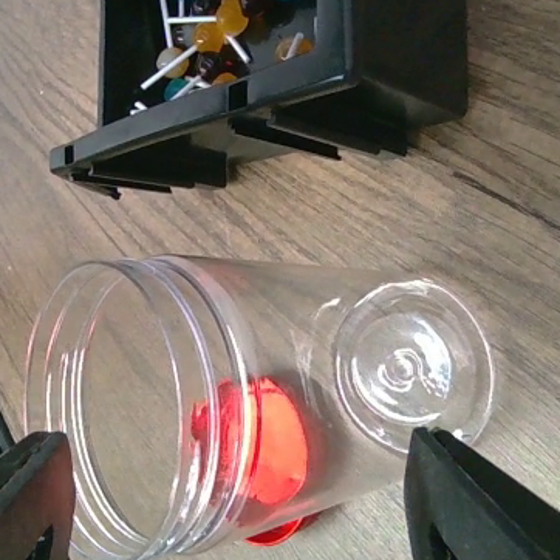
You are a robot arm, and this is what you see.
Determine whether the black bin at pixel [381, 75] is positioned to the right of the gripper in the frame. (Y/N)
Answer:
Y
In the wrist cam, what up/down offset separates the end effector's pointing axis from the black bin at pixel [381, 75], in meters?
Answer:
Up by 0.047 meters
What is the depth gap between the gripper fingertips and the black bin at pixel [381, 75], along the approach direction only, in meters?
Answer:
0.083 meters
